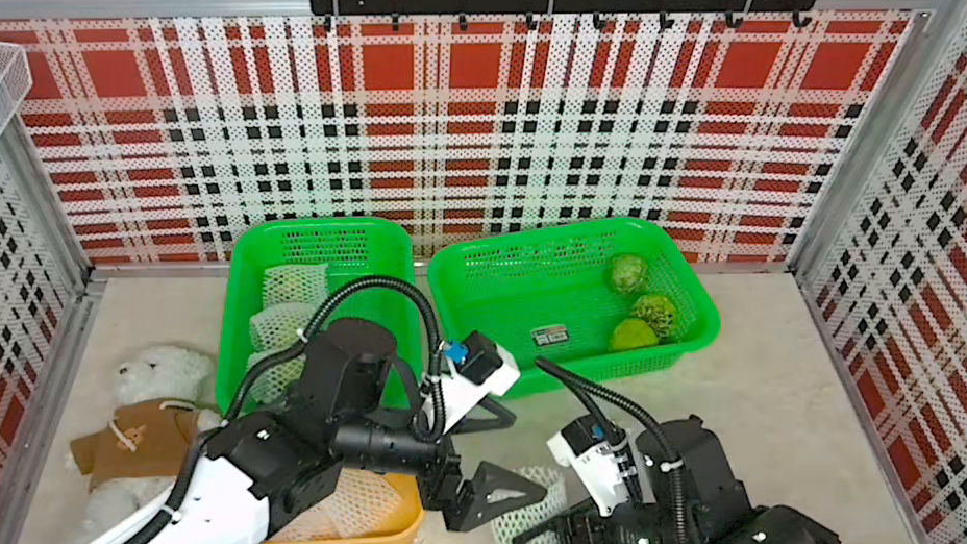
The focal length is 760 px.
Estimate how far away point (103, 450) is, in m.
0.95
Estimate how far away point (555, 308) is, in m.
1.13
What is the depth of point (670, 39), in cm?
98.8
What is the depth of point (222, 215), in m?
1.21
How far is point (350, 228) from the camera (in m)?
1.18
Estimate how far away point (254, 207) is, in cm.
120.9
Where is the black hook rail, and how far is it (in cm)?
(530, 3), 90.0 cm
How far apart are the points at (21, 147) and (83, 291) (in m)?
0.26
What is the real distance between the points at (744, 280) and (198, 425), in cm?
89.1
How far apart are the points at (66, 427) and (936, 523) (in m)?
1.15
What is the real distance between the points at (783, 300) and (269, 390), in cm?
92.2
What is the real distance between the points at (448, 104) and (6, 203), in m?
0.64
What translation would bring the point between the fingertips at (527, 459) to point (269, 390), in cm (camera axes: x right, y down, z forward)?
-22.0, -6.7, -7.6
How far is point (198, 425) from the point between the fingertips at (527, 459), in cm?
43.9
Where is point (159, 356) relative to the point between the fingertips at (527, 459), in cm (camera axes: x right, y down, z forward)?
-44.5, -8.5, 34.2
